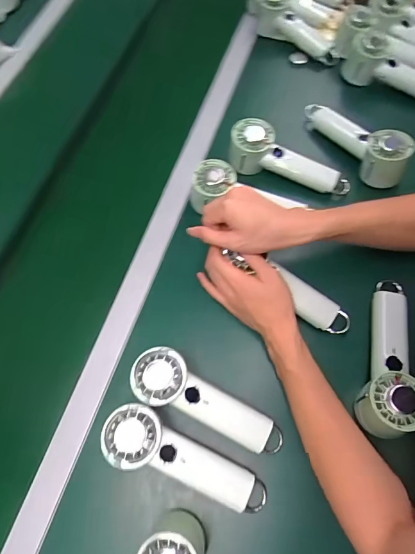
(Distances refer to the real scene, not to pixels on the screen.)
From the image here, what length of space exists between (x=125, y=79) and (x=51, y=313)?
1106 millimetres

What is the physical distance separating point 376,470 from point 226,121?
655mm

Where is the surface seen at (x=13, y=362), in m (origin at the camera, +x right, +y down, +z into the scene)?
(-0.363, 0.160, 0.688)

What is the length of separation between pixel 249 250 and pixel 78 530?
0.55m

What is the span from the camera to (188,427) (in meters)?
0.46

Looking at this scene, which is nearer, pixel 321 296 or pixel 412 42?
pixel 321 296

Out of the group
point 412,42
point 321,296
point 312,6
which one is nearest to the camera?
point 321,296

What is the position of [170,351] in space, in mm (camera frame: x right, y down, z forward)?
(-43, 87, 425)

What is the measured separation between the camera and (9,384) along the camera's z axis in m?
0.68

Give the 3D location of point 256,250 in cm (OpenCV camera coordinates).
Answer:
(5.9, -3.3, 43.5)

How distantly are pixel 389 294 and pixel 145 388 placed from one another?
334 mm

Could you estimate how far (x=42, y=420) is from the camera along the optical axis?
69.1cm

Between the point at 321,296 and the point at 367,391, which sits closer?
the point at 367,391

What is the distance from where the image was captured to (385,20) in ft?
2.16

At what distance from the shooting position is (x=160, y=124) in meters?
1.70

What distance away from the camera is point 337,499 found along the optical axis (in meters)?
0.38

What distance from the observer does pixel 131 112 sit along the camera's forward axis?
159.3 centimetres

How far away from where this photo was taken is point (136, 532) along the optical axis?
639mm

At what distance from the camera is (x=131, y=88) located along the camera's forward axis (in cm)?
146.5

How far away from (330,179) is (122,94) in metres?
1.23

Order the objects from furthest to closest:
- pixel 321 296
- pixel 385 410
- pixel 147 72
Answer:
pixel 147 72
pixel 321 296
pixel 385 410

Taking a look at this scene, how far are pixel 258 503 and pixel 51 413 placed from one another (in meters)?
0.46
